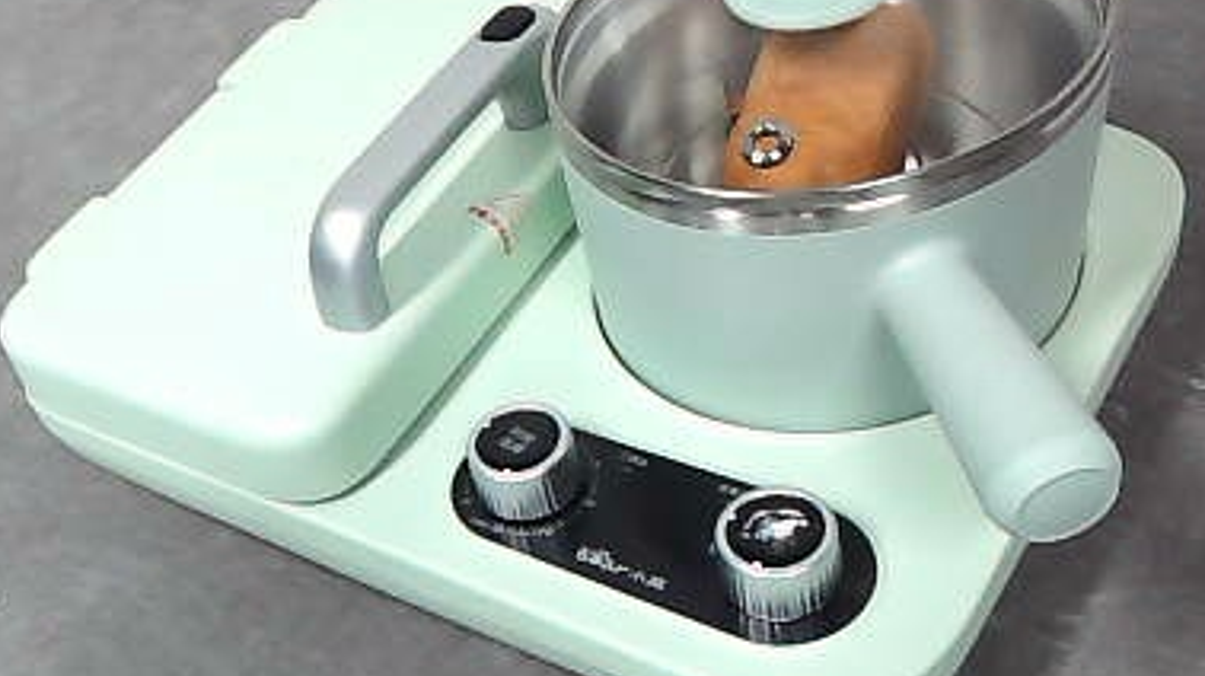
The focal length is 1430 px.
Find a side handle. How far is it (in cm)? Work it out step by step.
Pixel: (498, 65)
Edges: (316, 303), (552, 14)
Size in pixels = sqrt((552 - 316)^2 + (303 - 14)^2) = 373 px
Actual size ≈ 13.0 cm
Distance = focal length * actual size / size in pixels = 1430 * 13.0 / 373 = 49.8 cm
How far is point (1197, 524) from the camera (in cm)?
44.4
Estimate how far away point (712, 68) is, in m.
0.436
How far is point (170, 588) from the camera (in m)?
0.539
